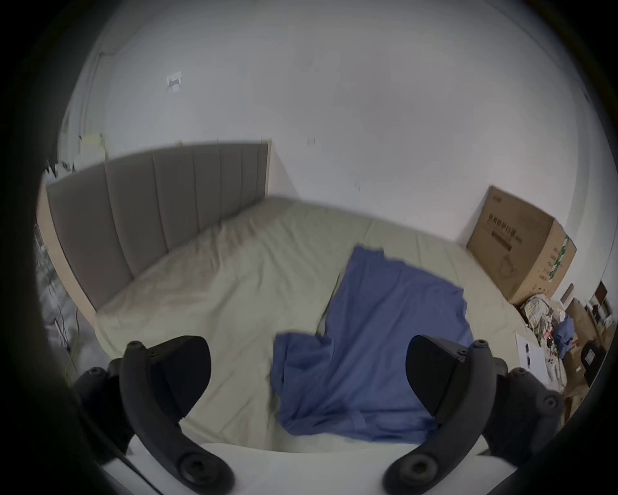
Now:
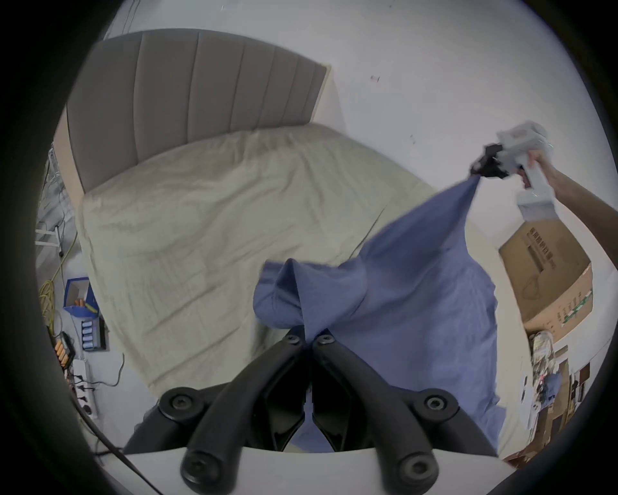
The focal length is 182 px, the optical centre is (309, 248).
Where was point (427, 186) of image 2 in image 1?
[380, 223]
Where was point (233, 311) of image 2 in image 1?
[250, 384]
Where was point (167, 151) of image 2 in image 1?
[156, 264]
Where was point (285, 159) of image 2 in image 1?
[252, 253]
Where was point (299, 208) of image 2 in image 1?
[273, 299]
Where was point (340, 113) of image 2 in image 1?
[289, 180]
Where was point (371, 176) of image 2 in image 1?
[326, 240]
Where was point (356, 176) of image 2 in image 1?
[312, 248]
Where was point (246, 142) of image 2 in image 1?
[217, 244]
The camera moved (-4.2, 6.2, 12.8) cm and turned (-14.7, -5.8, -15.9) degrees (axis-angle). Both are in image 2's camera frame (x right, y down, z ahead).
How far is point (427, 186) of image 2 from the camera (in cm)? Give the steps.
Match in image 1: (380, 223)
Lens distortion: too large to triangulate
Estimated depth ≈ 79.0 cm
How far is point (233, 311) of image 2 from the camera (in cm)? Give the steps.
Match in image 1: (250, 384)
Lens distortion: too large to triangulate
Estimated depth ≈ 18.3 cm
